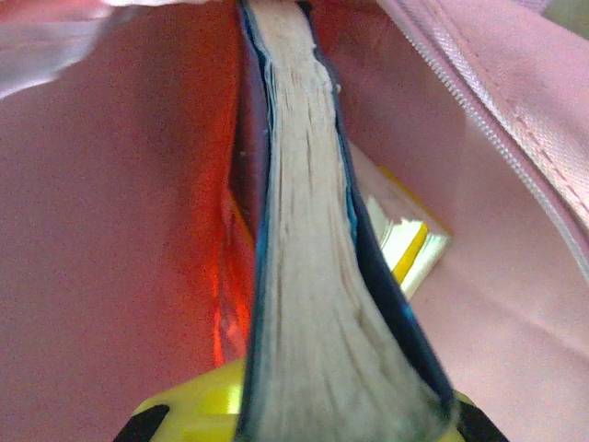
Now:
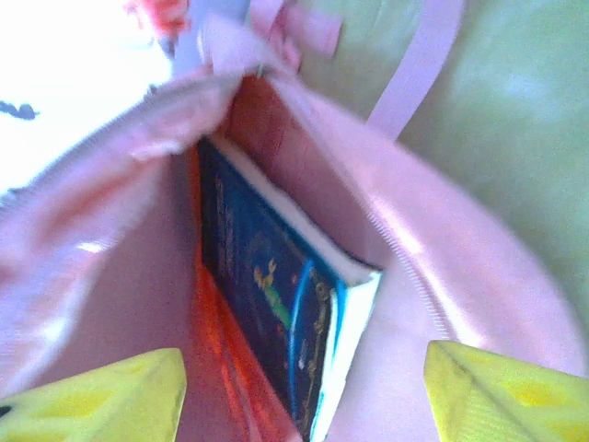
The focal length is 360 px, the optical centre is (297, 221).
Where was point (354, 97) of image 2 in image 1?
out of view
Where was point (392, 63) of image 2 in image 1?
out of view
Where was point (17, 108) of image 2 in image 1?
out of view
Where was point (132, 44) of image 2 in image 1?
out of view
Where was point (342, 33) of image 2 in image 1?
out of view
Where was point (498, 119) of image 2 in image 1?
out of view
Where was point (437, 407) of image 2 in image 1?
on the gripper
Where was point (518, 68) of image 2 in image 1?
out of view
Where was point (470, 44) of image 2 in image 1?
out of view
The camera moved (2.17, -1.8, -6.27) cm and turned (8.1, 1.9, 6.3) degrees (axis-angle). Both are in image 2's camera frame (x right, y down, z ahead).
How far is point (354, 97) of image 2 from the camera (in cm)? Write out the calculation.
In image 1: out of view, so can't triangulate
Depth ≈ 24.7 cm
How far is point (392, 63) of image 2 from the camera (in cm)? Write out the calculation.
In image 1: out of view, so can't triangulate
Depth ≈ 21.6 cm
